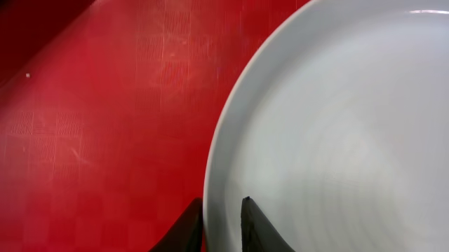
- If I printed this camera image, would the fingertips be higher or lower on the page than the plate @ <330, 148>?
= lower
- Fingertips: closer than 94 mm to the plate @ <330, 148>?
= yes
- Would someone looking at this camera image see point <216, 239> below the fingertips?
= yes
